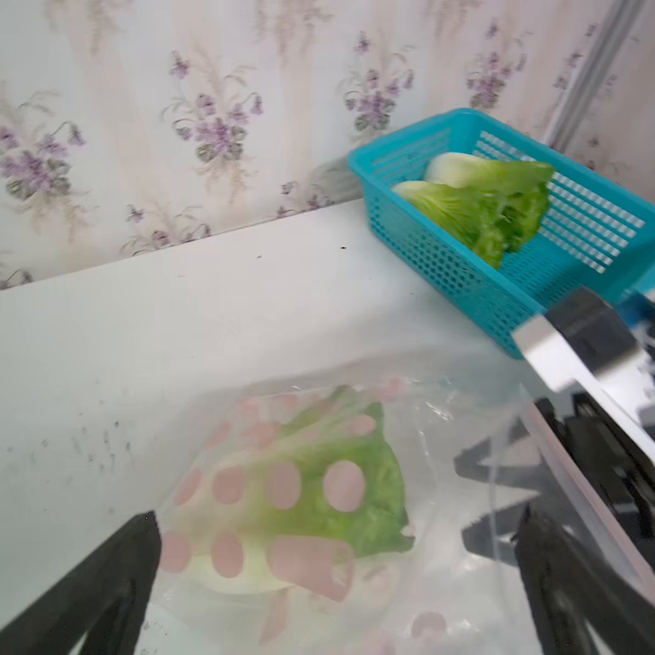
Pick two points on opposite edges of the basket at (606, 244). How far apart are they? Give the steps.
Physical size ≈ 25.0 cm
Opposite edges: (440, 291), (561, 155)
Size in pixels = √((561 - 440)² + (291 - 155)²) = 182 px
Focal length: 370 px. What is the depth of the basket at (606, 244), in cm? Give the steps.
Distance from the camera = focal length × physical size / size in pixels = 370 × 25.0 / 182 = 50.8 cm
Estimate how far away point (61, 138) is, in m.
0.395
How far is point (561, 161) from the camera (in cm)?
49.5
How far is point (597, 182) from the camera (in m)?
0.475
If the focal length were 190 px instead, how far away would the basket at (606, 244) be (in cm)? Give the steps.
Distance from the camera = focal length × physical size / size in pixels = 190 × 25.0 / 182 = 26.1 cm
